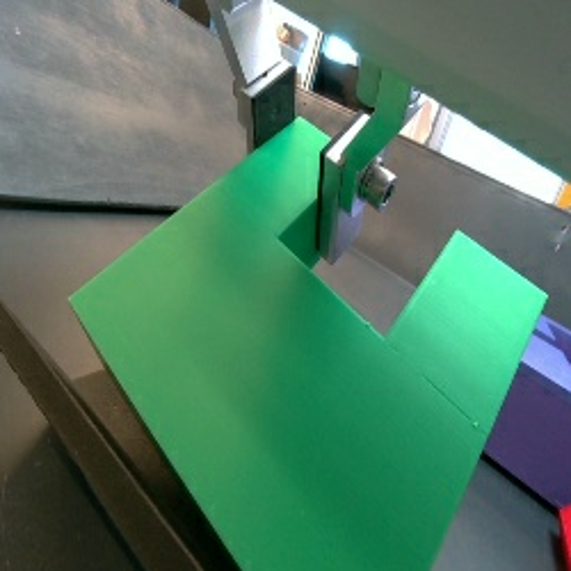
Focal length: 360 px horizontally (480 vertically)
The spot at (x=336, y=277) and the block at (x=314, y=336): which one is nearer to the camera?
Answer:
the block at (x=314, y=336)
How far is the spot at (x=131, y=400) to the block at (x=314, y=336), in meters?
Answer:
approximately 0.05m
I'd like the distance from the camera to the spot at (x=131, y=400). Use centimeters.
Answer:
approximately 9cm
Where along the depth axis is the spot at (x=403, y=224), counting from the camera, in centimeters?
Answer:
approximately 54cm
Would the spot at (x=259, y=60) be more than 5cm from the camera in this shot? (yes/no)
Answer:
yes
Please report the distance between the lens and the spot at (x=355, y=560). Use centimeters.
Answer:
approximately 8cm
